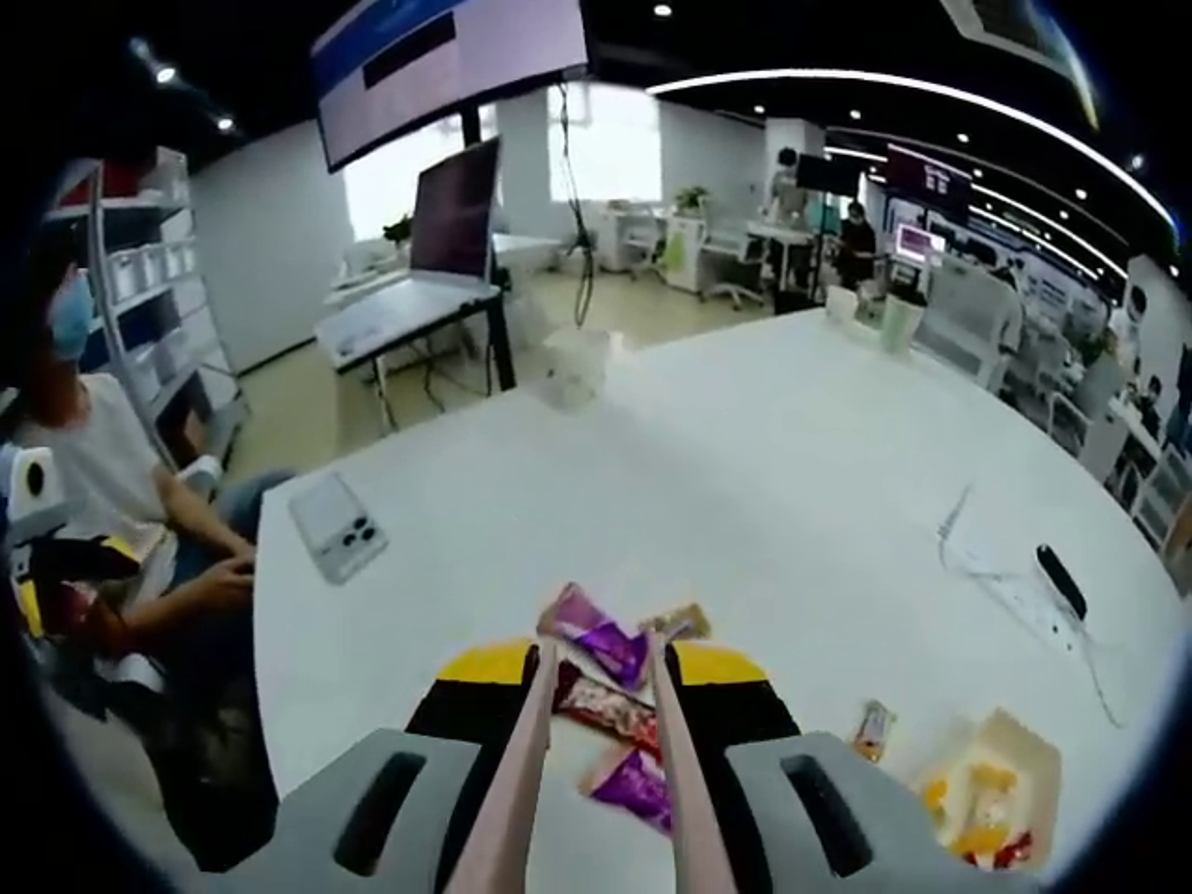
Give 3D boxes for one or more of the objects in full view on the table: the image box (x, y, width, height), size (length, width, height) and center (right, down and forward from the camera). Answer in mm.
purple candy wrapper: [538, 583, 110, 108], [80, 34, 21], [1, 121, 229] mm

